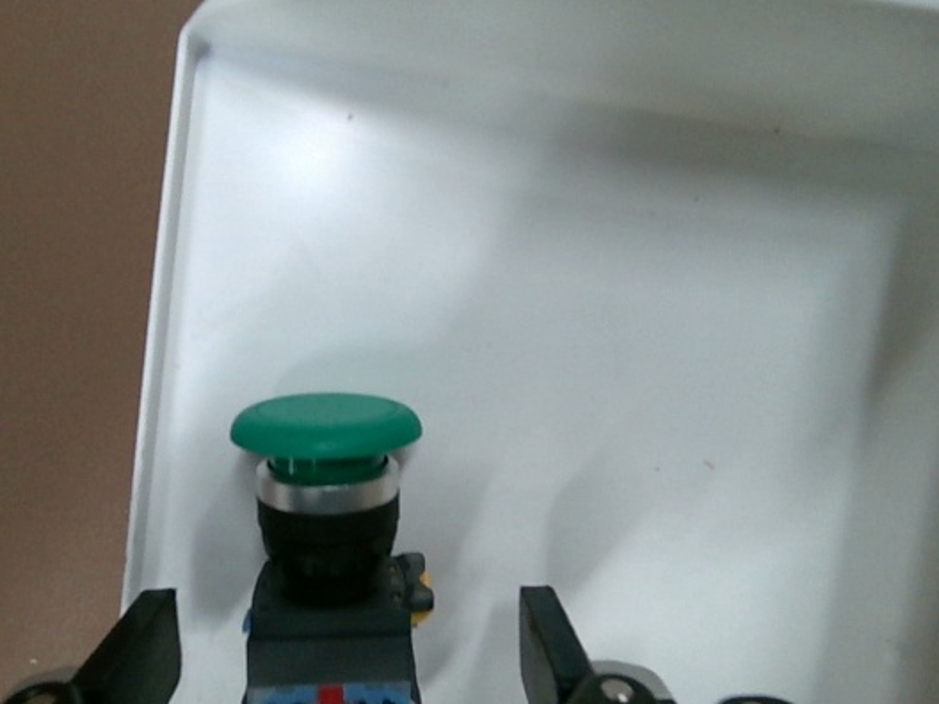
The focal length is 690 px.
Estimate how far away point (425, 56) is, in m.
0.159
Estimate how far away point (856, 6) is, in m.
0.116
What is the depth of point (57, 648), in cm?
25.0
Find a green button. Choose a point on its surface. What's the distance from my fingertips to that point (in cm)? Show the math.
Where the fingertips would meet: pixel (348, 610), depth ~ 16.4 cm
Green button: pixel (321, 438), depth ~ 13.5 cm
Ahead = object depth - fingertip depth = 13.5 - 16.4 = -2.9 cm
Right of the fingertips ~ -0.3 cm
Down from the fingertips ~ -4.5 cm
Distance = sqrt(ahead**2 + right**2 + down**2) = sqrt((-2.9)**2 + (-0.3)**2 + (-4.5)**2) = 5.4 cm
